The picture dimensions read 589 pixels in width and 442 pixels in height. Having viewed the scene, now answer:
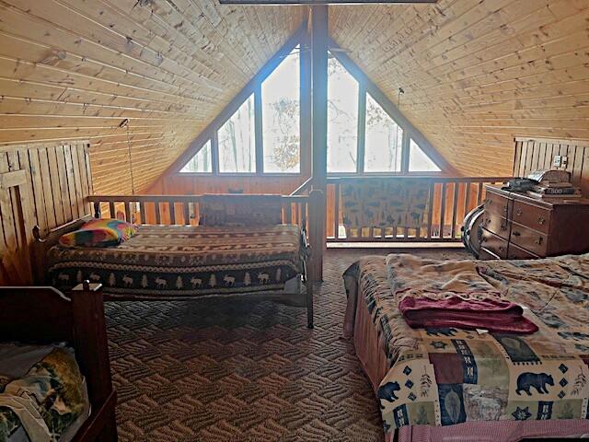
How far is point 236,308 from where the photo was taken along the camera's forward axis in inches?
134

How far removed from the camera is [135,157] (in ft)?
16.8

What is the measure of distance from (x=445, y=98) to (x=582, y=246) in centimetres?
239

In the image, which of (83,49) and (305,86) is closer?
(83,49)

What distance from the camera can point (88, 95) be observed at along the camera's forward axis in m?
2.94

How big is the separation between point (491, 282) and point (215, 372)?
63.1 inches

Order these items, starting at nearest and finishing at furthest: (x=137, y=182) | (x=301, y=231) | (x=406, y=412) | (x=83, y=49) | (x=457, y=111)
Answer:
(x=406, y=412)
(x=83, y=49)
(x=301, y=231)
(x=457, y=111)
(x=137, y=182)

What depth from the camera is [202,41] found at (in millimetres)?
3631

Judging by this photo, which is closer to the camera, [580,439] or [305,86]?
[580,439]

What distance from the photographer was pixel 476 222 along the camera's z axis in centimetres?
444

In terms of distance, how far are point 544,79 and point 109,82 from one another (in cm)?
309

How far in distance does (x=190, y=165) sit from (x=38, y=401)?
6.36m

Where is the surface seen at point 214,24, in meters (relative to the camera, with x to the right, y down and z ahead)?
(-0.64, -1.58, 3.54)

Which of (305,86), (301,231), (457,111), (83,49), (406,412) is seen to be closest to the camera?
(406,412)

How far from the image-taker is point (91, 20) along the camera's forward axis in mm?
2217

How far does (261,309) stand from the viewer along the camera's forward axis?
337cm

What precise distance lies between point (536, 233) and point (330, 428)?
233cm

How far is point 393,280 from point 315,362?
755 mm

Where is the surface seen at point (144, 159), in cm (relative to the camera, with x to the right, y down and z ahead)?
(-188, -77, 552)

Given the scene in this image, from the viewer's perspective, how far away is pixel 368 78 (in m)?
6.99

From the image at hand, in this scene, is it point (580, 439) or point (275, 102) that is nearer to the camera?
point (580, 439)

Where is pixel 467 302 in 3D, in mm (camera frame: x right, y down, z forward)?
(745, 352, 1893)

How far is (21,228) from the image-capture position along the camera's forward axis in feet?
9.41
